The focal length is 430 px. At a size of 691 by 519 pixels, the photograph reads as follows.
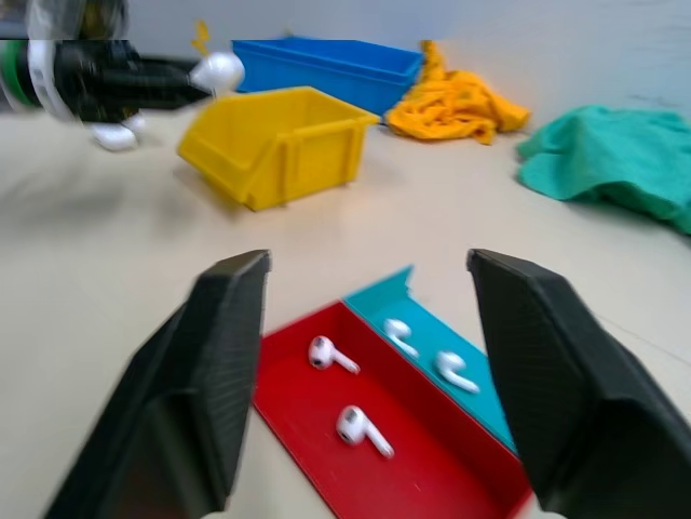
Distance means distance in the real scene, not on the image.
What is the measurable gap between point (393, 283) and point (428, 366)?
66 mm

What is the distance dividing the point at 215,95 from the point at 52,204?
0.659 ft

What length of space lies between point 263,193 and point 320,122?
16.4cm

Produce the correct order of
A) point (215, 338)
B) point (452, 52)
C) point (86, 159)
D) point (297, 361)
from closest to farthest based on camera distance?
point (215, 338) → point (297, 361) → point (86, 159) → point (452, 52)

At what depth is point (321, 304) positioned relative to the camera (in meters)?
0.319

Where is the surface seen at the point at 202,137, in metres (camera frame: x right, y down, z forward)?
(-0.147, -0.129, 0.446)

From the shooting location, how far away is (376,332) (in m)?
0.260

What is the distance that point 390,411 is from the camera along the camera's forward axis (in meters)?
0.249

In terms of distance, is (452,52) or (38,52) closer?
(38,52)

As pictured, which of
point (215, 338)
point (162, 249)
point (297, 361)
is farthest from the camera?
point (162, 249)

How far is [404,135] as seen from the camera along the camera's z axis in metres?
0.647

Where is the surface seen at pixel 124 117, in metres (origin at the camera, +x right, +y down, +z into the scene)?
(-0.161, -0.105, 0.312)

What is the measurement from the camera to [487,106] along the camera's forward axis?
70.3cm

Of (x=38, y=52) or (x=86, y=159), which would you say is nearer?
(x=38, y=52)

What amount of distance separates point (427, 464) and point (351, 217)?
0.260 m

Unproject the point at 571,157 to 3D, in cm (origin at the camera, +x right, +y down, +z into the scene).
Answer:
(29.4, -13.2, 54.4)

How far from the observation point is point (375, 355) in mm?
263

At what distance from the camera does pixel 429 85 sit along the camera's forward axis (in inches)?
28.74

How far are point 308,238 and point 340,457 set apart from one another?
8.39 inches

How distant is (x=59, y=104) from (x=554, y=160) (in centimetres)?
55.0

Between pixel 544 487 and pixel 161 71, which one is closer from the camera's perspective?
pixel 544 487

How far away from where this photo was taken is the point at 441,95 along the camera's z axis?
28.24 inches

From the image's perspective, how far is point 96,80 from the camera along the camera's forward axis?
0.288 meters
